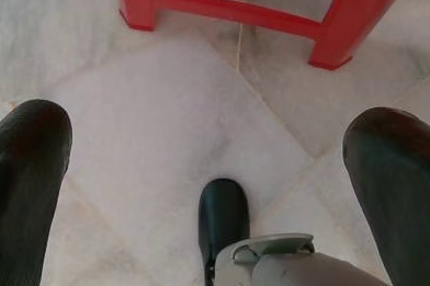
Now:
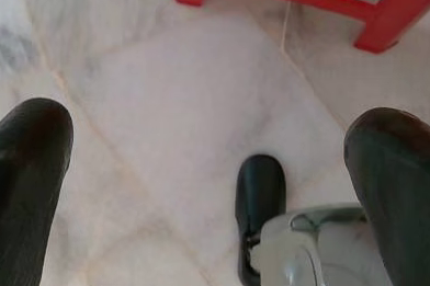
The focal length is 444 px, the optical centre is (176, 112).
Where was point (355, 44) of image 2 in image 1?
[309, 61]
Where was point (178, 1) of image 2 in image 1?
[130, 27]
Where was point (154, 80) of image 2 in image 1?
[109, 108]
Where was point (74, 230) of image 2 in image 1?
hidden
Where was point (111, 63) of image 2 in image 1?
[65, 92]
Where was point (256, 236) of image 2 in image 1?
[218, 263]
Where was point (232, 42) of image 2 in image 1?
[186, 65]
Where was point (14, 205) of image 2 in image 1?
on the gripper
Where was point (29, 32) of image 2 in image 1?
out of view
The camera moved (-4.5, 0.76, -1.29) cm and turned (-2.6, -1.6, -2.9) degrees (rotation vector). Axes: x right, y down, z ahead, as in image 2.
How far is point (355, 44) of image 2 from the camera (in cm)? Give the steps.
Same point in image 1: (309, 61)
Lens distortion: small
Corrected for the turn = (309, 61) rotated by (2.6, 1.6, 2.9) degrees = (326, 47)
Disparity in x = 326 - 355 = -29 px
Pixels from centre = 326 - 176 = 150 px
Depth = (focal length * move right - pixels from centre * move ahead) / disparity = (444 * (-4.5) - 150 * (-1.29)) / (-29) = (-1998 - (-193.5)) / (-29) = -1804.5 / (-29) = 62.2 cm
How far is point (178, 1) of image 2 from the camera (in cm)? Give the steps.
Same point in image 1: (130, 27)
Lens distortion: small
Corrected for the turn = (130, 27) rotated by (2.6, 1.6, 2.9) degrees = (147, 4)
Disparity in x = 147 - 178 = -31 px
Pixels from centre = 147 - 176 = -29 px
Depth = (focal length * move right - pixels from centre * move ahead) / disparity = (444 * (-4.5) - (-29) * (-1.29)) / (-31) = (-1998 - 37.41) / (-31) = -2035.41 / (-31) = 65.7 cm
